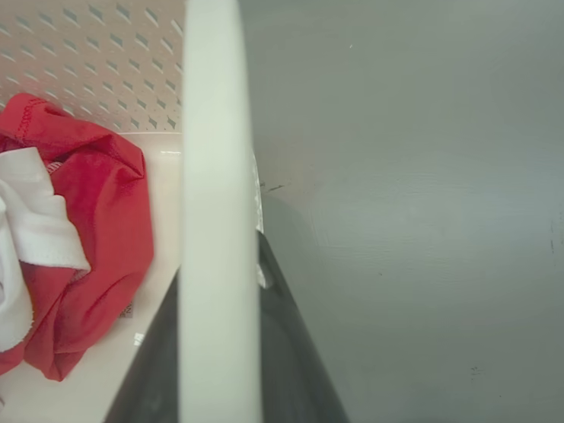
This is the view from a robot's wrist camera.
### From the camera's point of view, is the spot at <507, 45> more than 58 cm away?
no

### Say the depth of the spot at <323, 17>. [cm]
Looking through the camera, the spot at <323, 17> is about 31.9 cm away.

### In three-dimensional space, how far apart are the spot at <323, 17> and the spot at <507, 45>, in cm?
The distance of the spot at <323, 17> from the spot at <507, 45> is about 14.5 cm.

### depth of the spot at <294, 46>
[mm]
Relative to the camera, the spot at <294, 46> sits at a depth of 318 mm.

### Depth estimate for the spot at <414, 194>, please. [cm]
The distance from the camera to the spot at <414, 194> is 30.2 cm.

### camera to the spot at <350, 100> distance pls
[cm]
The distance from the camera to the spot at <350, 100> is 31.0 cm.

